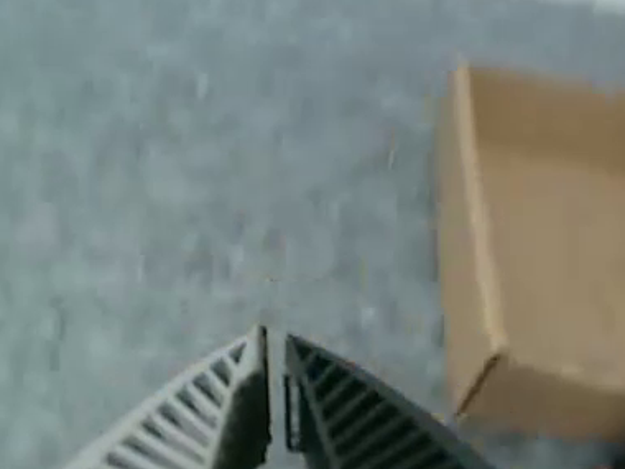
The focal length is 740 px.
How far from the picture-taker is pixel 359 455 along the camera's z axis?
0.10m

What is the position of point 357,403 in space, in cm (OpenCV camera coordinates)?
(0.6, 2.4, 10.6)

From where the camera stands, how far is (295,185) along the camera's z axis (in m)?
0.31

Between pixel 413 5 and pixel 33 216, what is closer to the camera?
pixel 33 216

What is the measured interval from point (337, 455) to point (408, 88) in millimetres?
291

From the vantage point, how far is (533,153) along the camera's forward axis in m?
0.35

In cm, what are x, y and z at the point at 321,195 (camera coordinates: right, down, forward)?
(0.4, -1.6, 30.8)

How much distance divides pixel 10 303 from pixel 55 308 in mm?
14

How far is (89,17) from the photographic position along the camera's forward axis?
36.7 centimetres

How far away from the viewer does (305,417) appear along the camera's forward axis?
113mm

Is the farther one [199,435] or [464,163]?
[464,163]

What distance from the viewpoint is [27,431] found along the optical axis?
22.2cm

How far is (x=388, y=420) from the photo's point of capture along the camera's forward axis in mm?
103

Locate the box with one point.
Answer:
(484,247)

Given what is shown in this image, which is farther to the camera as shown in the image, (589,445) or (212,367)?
(589,445)

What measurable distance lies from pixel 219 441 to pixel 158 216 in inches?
7.77

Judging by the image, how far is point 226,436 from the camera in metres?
0.10

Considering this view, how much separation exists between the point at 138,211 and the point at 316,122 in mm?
96
